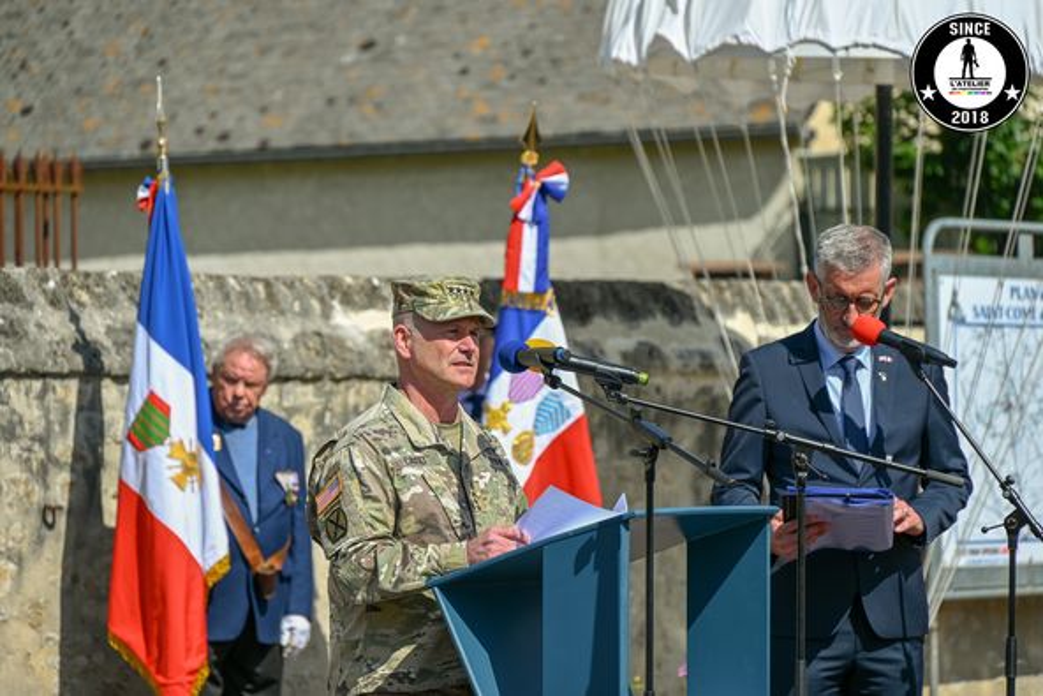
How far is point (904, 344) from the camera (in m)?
10.273
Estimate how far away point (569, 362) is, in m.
9.258
